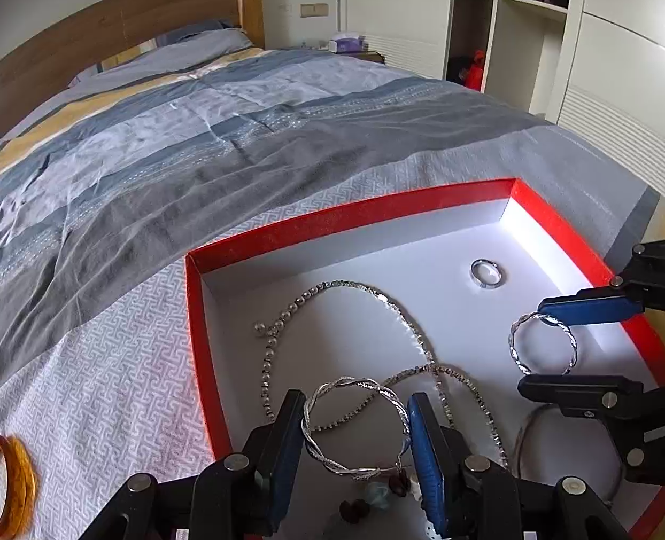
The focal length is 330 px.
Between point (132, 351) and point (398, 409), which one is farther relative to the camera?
point (132, 351)

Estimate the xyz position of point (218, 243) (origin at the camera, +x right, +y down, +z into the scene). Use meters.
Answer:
(-0.054, -0.014, 0.150)

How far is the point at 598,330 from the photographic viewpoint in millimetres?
146

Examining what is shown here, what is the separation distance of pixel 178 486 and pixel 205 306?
0.291 feet

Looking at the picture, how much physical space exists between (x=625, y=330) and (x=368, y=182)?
20.2cm

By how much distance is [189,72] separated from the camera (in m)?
0.908

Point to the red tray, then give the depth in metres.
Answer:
(349, 216), 0.170 metres

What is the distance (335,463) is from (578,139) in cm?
54.0

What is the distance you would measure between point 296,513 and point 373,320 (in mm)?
98

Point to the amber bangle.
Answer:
(1, 487)

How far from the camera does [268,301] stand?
0.556 ft

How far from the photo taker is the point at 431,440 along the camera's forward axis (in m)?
0.081

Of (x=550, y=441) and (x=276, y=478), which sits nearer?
(x=276, y=478)

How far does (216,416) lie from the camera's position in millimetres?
102

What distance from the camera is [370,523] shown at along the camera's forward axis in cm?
9.7

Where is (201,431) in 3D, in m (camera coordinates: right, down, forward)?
(-0.060, 0.070, 0.127)

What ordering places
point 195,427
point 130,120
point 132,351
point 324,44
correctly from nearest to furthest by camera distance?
point 195,427 → point 132,351 → point 130,120 → point 324,44

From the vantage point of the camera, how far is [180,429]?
5.00 inches

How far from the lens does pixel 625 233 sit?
0.672ft
